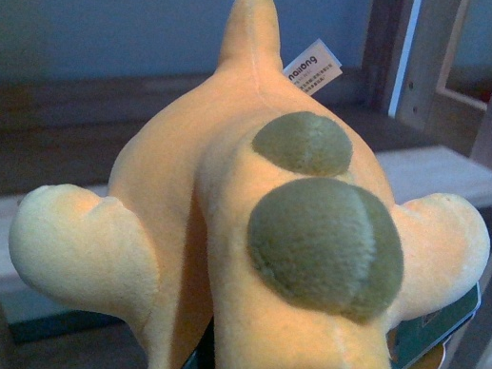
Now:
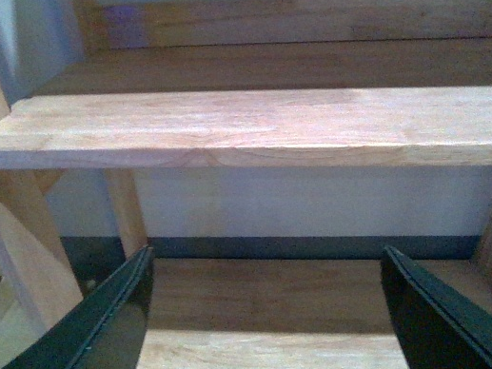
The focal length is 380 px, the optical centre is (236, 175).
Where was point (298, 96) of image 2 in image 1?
hidden
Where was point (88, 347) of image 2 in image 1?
on the gripper
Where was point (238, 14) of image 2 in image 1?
[88, 97]
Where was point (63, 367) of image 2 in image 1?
on the gripper
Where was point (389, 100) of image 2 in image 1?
hidden
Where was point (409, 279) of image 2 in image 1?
on the gripper
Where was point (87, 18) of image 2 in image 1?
out of view
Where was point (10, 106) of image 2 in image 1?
out of view
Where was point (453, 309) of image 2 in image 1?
on the gripper
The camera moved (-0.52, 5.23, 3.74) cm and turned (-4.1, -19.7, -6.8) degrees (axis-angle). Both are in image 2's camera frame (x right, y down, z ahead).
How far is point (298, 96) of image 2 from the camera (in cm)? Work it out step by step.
Same point in image 1: hidden, so can't triangulate
Depth by eye ≈ 31.8 cm
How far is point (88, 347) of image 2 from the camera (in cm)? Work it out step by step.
Same point in image 1: it moves with the camera, so can't triangulate
Depth by eye ≈ 6.6 cm
